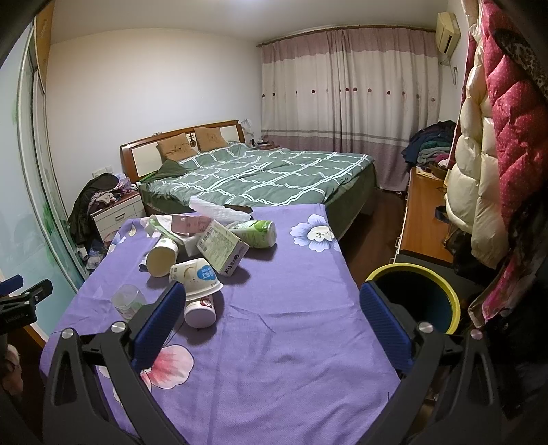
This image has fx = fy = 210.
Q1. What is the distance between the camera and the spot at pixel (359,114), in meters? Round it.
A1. 2.51 m

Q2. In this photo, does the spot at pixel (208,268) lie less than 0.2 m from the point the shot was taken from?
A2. Nope

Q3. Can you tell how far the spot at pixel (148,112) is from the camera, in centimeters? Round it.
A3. 197 cm

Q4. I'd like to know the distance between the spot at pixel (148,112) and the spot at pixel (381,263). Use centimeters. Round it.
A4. 294 cm

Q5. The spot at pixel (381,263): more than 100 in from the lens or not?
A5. Nope

